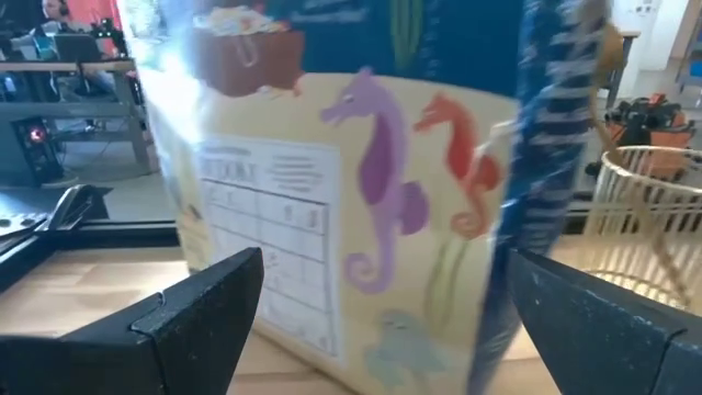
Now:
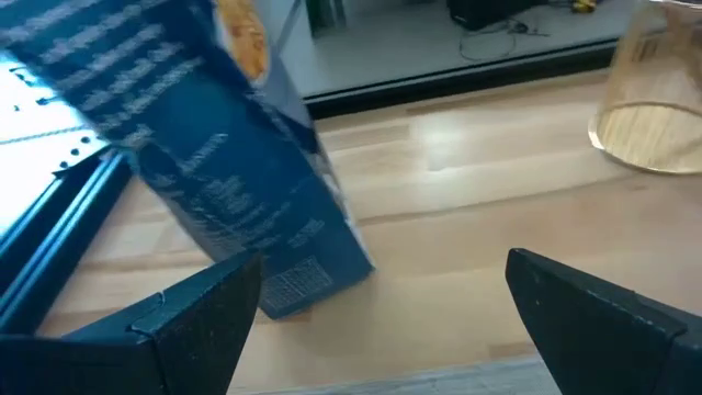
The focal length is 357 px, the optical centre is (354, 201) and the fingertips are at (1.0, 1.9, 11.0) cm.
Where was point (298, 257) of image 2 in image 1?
out of view
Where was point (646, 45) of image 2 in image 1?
[611, 220]
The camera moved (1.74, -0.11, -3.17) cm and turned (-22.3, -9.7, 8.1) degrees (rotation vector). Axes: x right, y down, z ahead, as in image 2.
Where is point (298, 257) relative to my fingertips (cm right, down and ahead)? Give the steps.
Match in image 1: out of view, so can't triangulate
Estimated depth: about 16.9 cm
Right of the camera = (x - centre x) * depth / focal length = (298 - 354) * 16.9 / 357 = -2.7 cm
Down from the camera = (y - centre y) * depth / focal length = (257 - 201) * 16.9 / 357 = 2.7 cm
From the fingertips = (right, down, depth) - fingertips = (-2.7, 2.7, 16.9) - (1.0, 1.9, 11.0) = (-3.7, 0.8, 5.9) cm
Would the fingertips close on that exact spot? no
